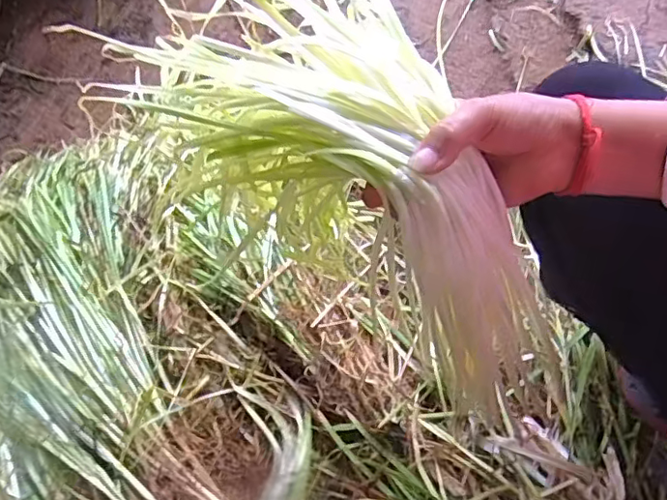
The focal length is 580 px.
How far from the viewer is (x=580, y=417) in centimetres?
60.7

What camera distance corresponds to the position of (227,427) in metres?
0.706

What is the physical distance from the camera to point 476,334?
41.5cm

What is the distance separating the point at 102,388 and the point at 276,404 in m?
0.199

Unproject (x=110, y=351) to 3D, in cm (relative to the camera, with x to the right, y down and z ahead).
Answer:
(-26.1, 12.0, 71.5)

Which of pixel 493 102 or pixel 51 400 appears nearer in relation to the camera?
pixel 493 102

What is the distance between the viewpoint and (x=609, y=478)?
56.5 centimetres

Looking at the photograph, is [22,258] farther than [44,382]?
Yes

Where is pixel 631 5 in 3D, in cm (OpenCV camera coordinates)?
(45.7, -37.6, 84.0)

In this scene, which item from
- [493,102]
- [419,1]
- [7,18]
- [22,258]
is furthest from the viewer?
[7,18]

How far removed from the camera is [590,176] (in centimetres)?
34.9

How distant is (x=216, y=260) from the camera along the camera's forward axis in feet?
2.504

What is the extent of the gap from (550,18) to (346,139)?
71.2 cm

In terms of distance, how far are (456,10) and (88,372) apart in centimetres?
76.5

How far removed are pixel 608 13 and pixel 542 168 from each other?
657mm

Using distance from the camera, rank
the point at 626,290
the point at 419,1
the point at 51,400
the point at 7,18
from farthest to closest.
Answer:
the point at 7,18 > the point at 419,1 > the point at 51,400 > the point at 626,290

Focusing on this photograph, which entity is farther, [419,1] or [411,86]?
[419,1]

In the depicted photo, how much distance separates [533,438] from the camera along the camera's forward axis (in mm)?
604

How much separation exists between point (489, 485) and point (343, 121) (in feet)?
1.492

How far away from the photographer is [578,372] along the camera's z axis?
63.9cm

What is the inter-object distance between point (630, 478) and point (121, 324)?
59.7 centimetres

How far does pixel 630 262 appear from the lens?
479mm

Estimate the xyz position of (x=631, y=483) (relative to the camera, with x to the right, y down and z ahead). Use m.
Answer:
(0.302, 0.236, 0.560)
